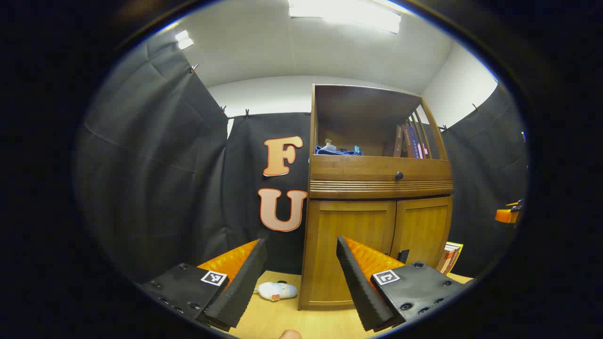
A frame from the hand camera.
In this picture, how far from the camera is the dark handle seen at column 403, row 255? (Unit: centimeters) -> 32.5 cm
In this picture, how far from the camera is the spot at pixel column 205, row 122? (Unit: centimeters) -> 80.7 cm
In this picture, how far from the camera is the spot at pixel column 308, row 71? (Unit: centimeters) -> 187.4 cm
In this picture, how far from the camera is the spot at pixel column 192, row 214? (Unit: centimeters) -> 65.0 cm
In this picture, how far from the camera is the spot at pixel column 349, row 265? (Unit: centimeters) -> 9.3 cm
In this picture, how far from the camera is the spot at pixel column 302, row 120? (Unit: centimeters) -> 113.5 cm
